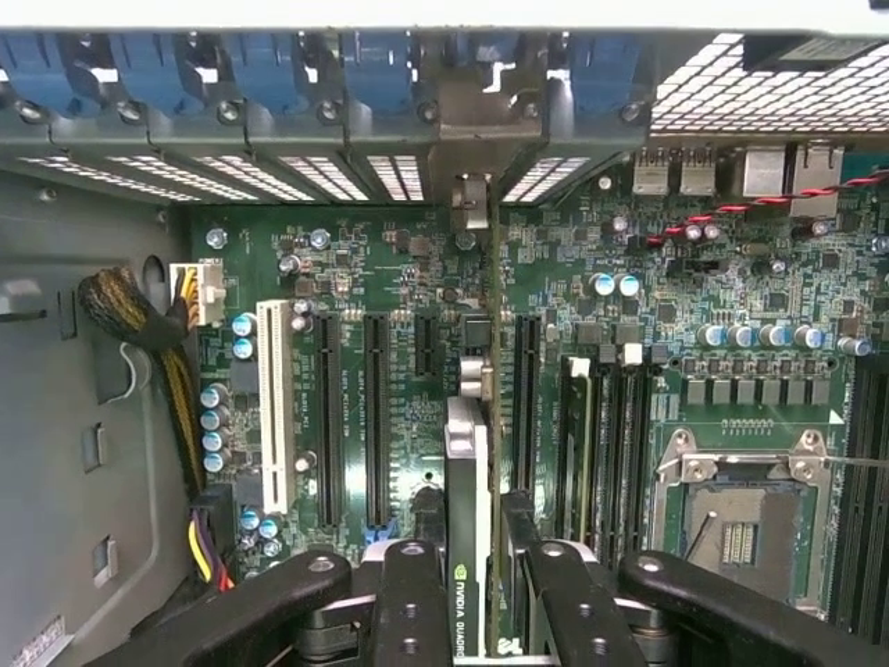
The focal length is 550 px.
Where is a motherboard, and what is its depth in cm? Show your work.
Position in the image: (671, 355)
Opposite edges: (199, 353), (853, 399)
Apparent size = √((853 - 199)² + (399 - 353)²) = 656 px
Actual size ≈ 27.7 cm
Depth = focal length · actual size / apparent size = 550 · 27.7 / 656 = 23.2 cm
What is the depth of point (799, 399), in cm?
22.6
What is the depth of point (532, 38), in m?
0.102
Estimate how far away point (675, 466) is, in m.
0.232
